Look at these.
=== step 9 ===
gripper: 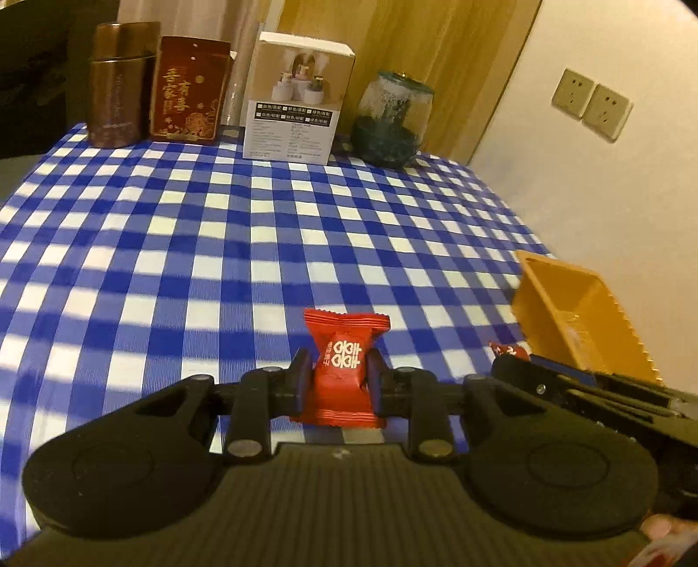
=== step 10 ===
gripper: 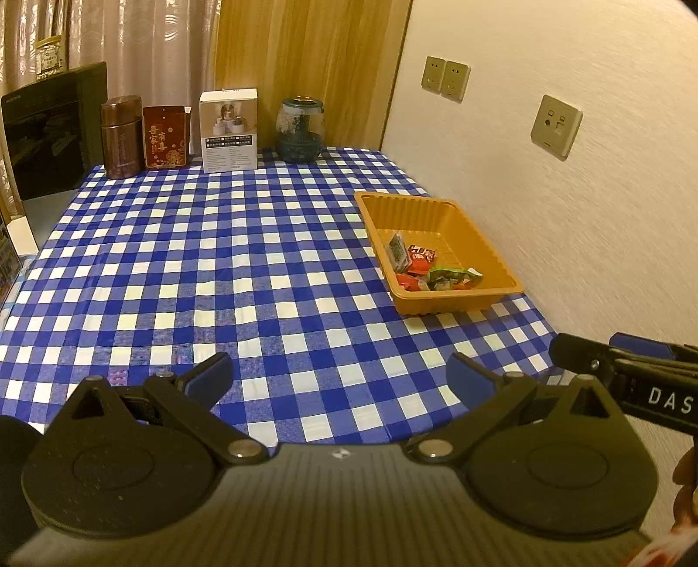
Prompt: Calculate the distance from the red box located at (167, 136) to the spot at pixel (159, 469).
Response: 0.789 m

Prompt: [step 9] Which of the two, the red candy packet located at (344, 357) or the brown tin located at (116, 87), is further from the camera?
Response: the brown tin

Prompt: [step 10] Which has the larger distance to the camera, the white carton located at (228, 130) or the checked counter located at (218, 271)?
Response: the white carton

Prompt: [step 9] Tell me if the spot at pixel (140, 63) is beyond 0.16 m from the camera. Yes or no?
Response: yes

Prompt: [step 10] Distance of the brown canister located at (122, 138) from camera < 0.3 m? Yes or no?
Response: no

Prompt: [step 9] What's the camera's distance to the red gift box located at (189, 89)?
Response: 0.373 m

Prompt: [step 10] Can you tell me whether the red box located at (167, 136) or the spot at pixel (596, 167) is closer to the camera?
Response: the spot at pixel (596, 167)

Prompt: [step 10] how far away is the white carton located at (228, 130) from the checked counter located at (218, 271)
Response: 0.381 m

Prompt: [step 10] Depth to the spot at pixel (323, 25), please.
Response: 0.658 m

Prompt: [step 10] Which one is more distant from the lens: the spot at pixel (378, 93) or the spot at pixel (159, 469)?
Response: the spot at pixel (378, 93)

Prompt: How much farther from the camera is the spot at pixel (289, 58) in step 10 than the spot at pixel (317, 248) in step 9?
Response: 0.357 m

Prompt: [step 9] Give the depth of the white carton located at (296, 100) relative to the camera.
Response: 0.402 m

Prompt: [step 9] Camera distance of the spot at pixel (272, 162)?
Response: 0.455 m

